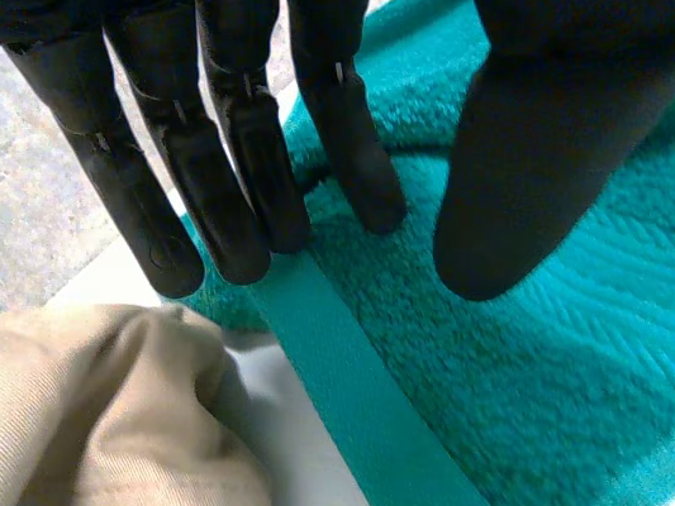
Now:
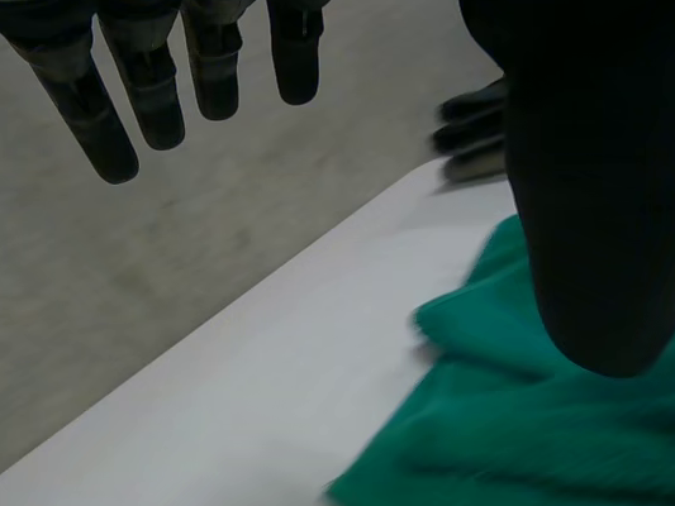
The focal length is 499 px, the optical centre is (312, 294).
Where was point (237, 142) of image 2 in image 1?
out of view
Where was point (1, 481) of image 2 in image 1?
[67, 290]
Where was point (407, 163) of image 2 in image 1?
out of view
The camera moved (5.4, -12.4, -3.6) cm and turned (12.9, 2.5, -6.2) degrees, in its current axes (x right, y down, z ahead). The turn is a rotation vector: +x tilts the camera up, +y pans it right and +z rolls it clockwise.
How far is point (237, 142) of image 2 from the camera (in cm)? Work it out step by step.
Same point in image 1: out of view, so can't triangulate
Depth by eye ≈ 75.8 cm
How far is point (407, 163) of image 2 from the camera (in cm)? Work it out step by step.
Same point in image 1: out of view, so can't triangulate
Depth by eye ≈ 98.7 cm
